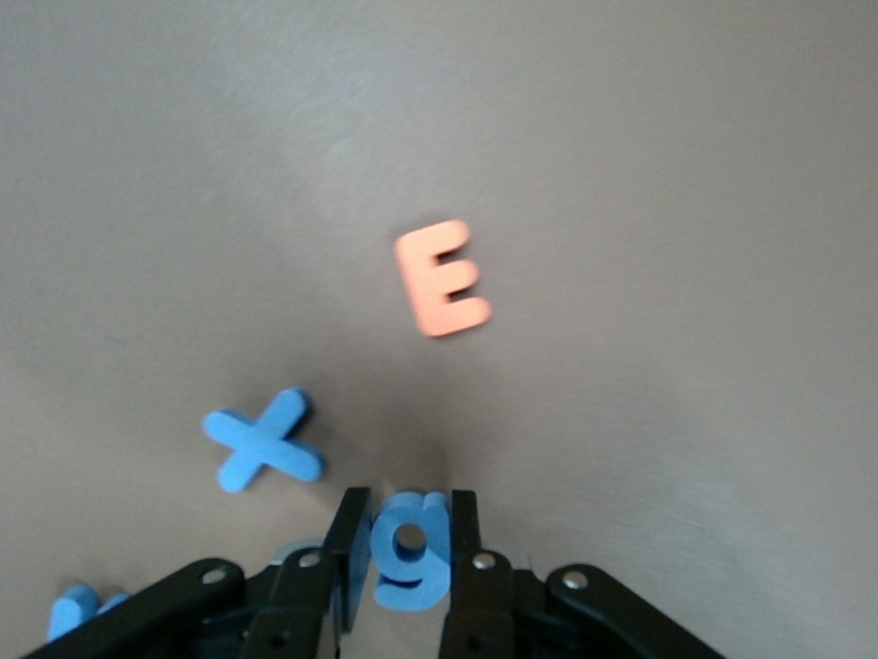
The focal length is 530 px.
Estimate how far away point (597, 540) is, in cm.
17.2
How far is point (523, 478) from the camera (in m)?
0.170
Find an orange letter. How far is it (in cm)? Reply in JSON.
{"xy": [428, 280], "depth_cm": 15.7}
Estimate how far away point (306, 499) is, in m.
0.171
